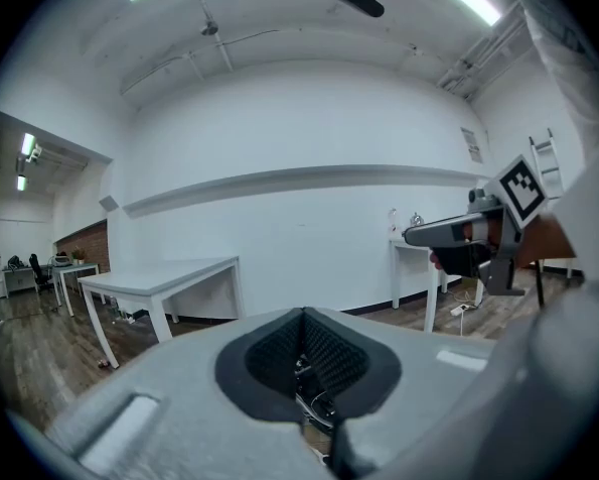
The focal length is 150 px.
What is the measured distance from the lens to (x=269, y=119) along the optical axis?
125.4 cm

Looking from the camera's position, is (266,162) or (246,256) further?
(246,256)

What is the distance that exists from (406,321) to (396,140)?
1819 mm

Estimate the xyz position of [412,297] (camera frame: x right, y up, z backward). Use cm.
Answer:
(128.7, -67.5, -144.4)

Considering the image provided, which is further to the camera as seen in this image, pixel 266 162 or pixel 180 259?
pixel 180 259

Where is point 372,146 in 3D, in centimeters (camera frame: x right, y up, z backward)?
(72.5, 92.1, -126.4)

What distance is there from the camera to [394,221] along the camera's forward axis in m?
1.40

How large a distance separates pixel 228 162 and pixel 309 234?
3.430ft

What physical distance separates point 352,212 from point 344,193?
0.676 ft

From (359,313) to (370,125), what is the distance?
6.484 feet

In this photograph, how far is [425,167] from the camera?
4.206 ft

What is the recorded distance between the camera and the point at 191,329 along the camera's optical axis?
1359mm

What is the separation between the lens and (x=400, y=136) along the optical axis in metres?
1.25

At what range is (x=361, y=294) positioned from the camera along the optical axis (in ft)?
4.81

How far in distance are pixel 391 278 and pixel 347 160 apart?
128.5 cm

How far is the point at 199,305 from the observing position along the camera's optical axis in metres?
1.49

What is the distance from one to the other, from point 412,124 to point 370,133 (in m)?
0.64

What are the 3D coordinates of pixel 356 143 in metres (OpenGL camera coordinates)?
(0.554, 0.932, -1.264)

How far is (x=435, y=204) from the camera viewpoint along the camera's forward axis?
1.42m

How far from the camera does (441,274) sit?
142.3 centimetres

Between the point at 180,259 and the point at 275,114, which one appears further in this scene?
the point at 180,259
